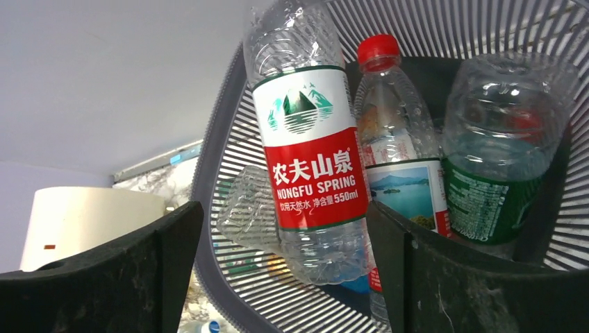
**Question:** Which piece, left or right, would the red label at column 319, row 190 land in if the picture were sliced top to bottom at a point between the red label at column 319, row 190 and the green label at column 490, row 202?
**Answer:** left

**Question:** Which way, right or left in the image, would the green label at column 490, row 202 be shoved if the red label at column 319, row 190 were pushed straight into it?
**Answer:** right

